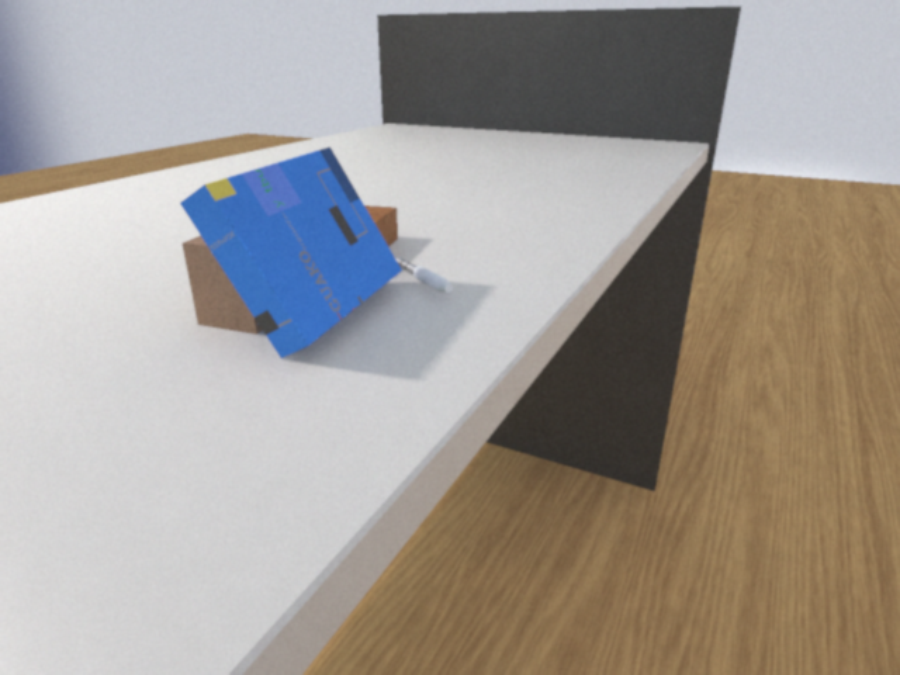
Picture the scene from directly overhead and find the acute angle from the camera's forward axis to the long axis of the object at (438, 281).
34°.
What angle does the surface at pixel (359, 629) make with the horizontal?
0°.
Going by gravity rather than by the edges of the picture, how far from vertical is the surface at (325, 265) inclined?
31°.
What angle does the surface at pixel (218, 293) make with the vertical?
0°.
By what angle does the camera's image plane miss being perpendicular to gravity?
64°.
